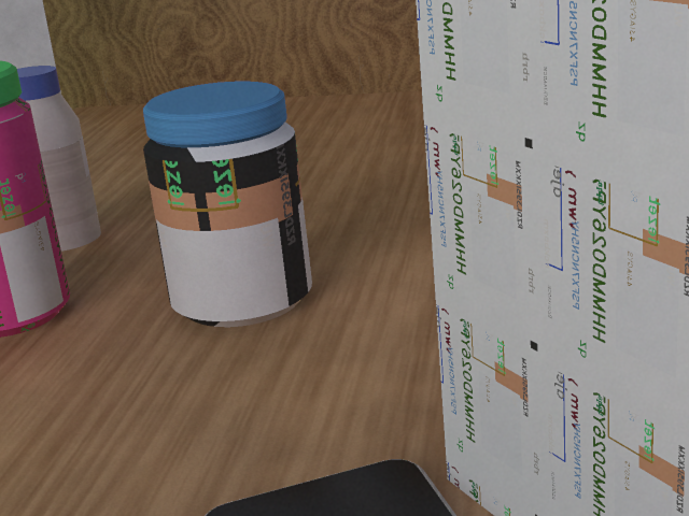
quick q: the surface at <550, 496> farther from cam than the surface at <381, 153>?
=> no
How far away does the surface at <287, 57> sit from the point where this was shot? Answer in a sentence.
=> The camera is separated from the surface at <287, 57> by 89.8 cm.
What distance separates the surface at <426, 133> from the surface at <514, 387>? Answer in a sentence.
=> Between the surface at <426, 133> and the surface at <514, 387>, the distance is 8.0 cm.
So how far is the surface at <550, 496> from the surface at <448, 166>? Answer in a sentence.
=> The actual distance between the surface at <550, 496> and the surface at <448, 166> is close to 10.2 cm.
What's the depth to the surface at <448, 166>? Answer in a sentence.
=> The photo places the surface at <448, 166> at a depth of 30.5 cm.
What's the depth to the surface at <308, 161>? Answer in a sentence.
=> The z-distance from the camera to the surface at <308, 161> is 72.7 cm.
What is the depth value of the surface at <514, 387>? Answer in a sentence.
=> The surface at <514, 387> has a depth from the camera of 30.7 cm.
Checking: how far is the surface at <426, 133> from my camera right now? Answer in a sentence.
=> Along the camera's viewing axis, the surface at <426, 133> is 31.1 cm out.
